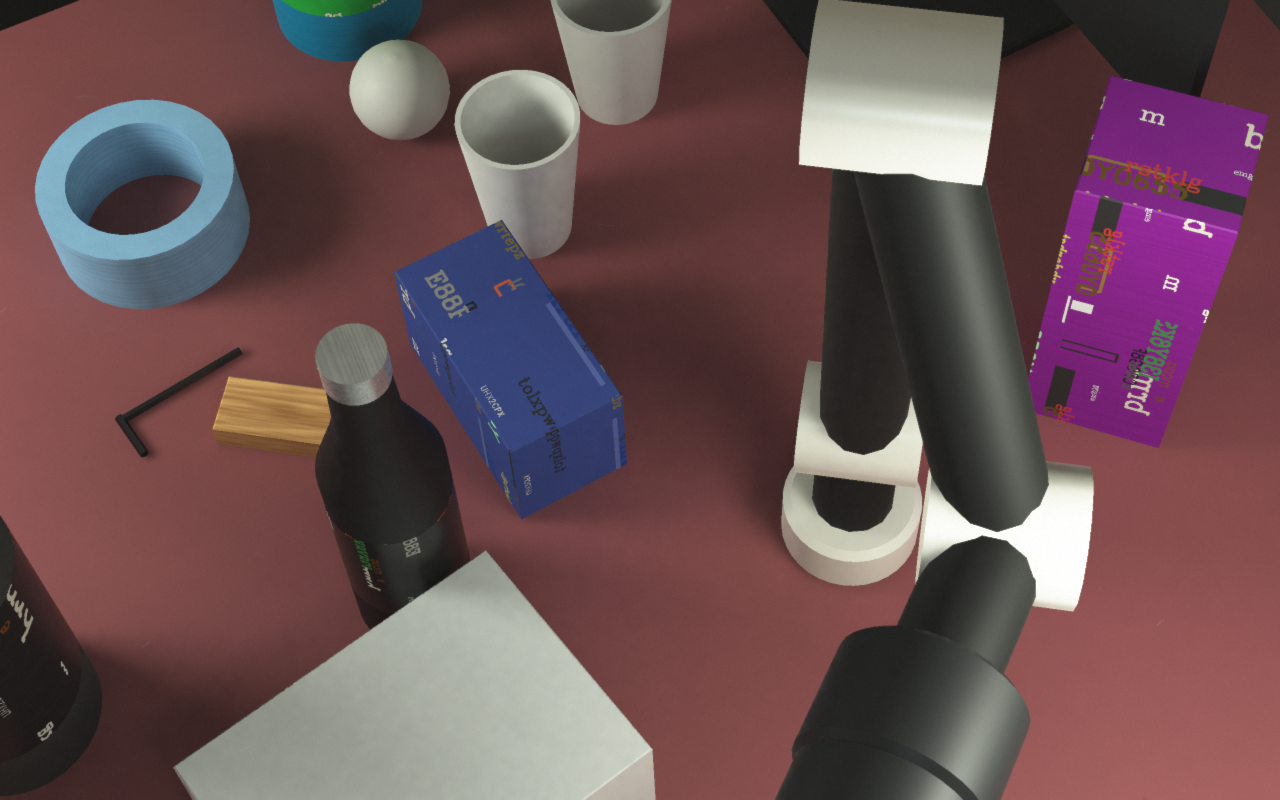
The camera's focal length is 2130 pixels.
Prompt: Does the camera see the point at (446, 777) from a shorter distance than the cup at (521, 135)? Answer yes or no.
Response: yes

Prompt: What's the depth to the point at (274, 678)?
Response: 1062 millimeters

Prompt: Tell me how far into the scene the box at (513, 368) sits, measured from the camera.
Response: 1066 millimeters

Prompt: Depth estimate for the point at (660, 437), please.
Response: 1126 millimeters

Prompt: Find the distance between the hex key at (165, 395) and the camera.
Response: 1143 millimeters

